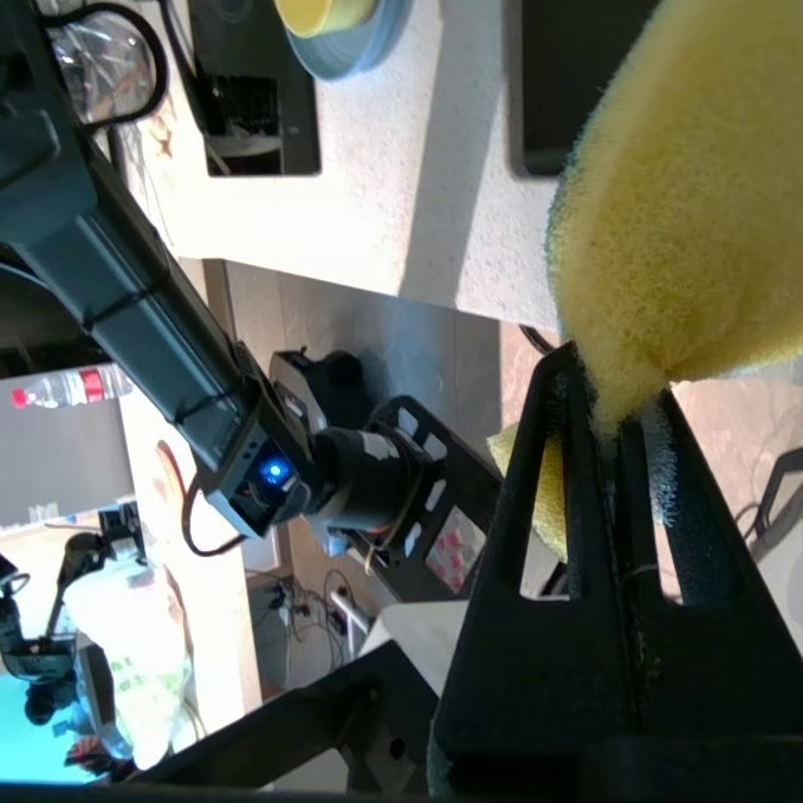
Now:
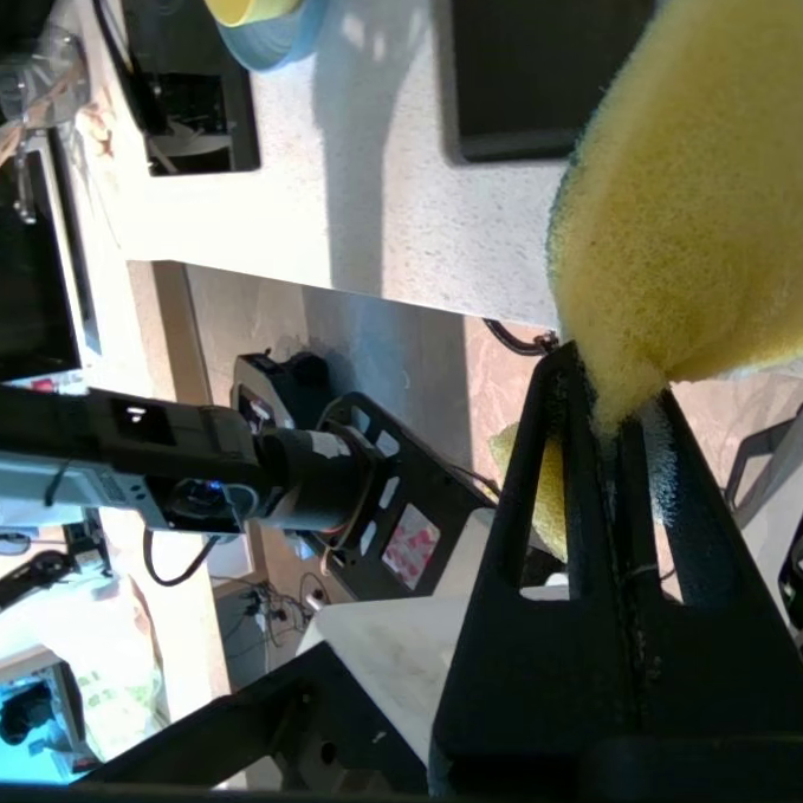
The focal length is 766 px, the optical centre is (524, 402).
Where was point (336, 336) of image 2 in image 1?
[371, 336]
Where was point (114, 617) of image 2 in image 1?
[148, 605]
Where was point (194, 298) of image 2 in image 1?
[232, 295]
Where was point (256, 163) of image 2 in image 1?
[315, 168]
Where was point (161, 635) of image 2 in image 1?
[193, 625]
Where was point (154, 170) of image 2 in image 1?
[211, 171]
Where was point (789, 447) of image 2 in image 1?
out of view
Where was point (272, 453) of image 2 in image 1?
[324, 452]
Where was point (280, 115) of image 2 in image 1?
[343, 122]
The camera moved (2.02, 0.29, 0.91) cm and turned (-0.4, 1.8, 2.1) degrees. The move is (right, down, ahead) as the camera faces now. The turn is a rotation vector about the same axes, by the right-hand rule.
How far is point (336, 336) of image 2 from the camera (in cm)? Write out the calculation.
Same point in image 1: (371, 336)
Lens distortion: small
With the camera's turn undone = (371, 336) rotated by (0.4, -1.8, -2.1) degrees = (343, 336)
Disparity in x = 343 - 336 = 7 px, too small to triangulate
Depth ≈ 244.1 cm
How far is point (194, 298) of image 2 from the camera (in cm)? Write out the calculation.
Same point in image 1: (232, 295)
Lens distortion: small
With the camera's turn undone = (232, 295) rotated by (0.4, -1.8, -2.1) degrees = (200, 300)
Disparity in x = 200 - 194 = 6 px, too small to triangulate
Depth ≈ 330.9 cm
